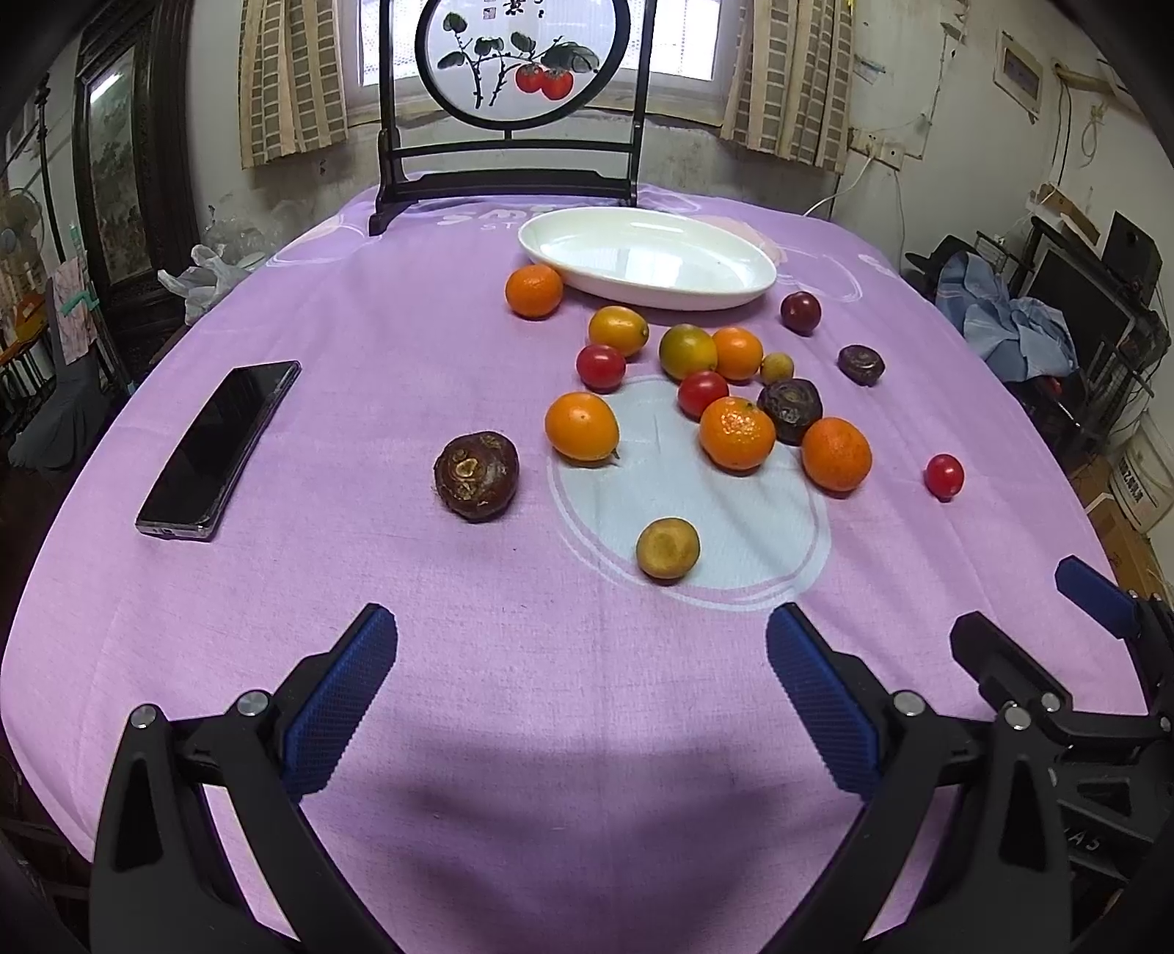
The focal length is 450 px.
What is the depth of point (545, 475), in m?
0.233
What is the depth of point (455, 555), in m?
0.199
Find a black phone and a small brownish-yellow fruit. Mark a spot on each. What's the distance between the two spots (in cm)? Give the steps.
Black phone: at (219, 448), depth: about 22.2 cm
Small brownish-yellow fruit: at (666, 549), depth: about 18.4 cm
Difference in the image plane: about 27.3 cm
Depth difference = 22.2 - 18.4 = 3.8 cm
Total distance = sqrt(difference in the image plane^2 + depth difference^2) = sqrt(27.3^2 + 3.8^2) = 27.6 cm
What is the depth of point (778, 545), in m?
0.211
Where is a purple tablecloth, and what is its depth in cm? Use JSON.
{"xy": [366, 587], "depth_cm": 18.4}
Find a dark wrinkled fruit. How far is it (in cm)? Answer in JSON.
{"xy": [475, 475], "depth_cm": 20.5}
